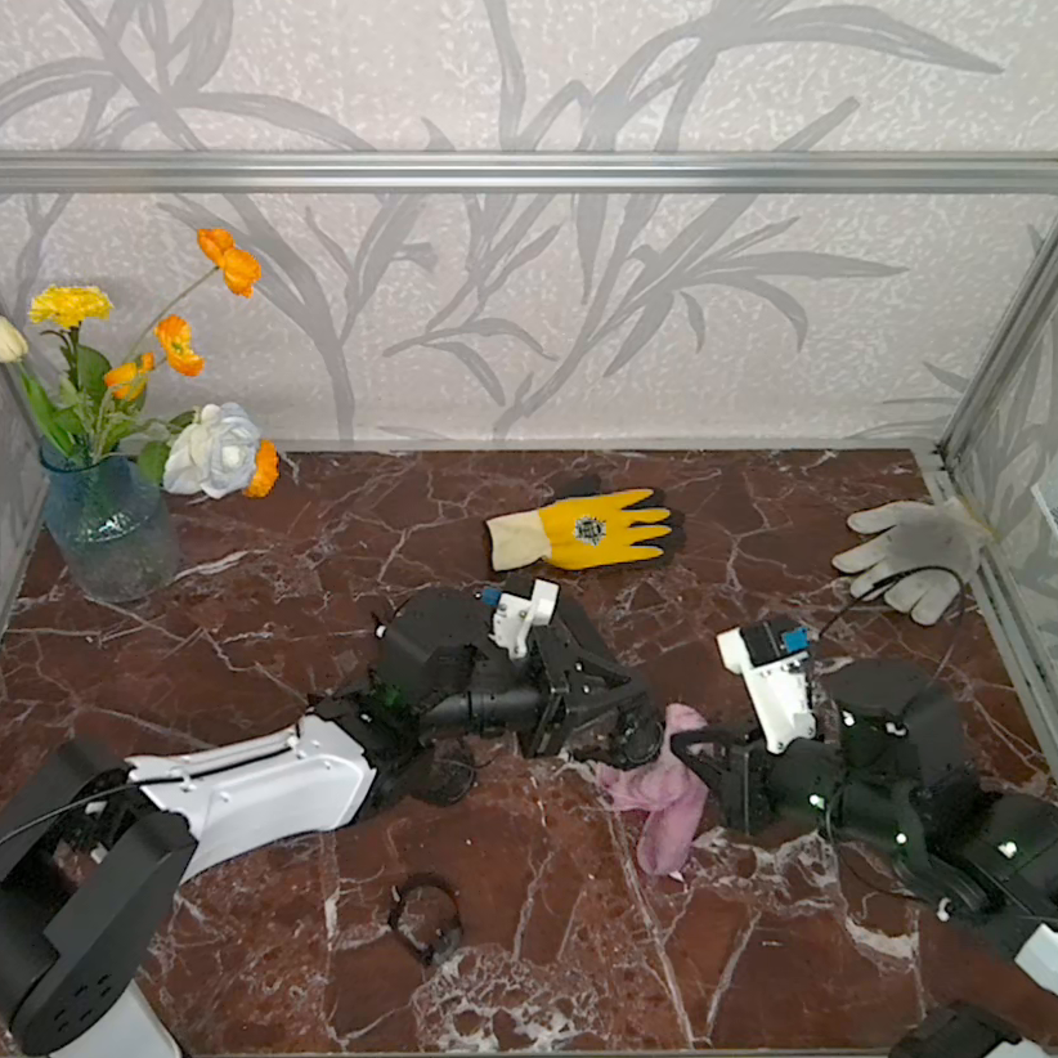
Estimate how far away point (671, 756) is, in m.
0.754
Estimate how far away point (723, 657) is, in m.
0.690
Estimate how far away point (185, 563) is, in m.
1.119
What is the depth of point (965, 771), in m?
0.572
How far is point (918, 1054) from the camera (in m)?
0.667
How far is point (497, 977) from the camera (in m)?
0.826
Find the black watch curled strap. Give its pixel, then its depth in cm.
(426, 906), 86.3 cm
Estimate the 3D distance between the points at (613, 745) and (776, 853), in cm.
27.1
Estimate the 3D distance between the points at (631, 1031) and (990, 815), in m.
0.381
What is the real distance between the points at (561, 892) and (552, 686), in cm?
28.3
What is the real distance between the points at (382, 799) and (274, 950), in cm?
28.6
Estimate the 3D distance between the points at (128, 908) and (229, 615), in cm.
63.6
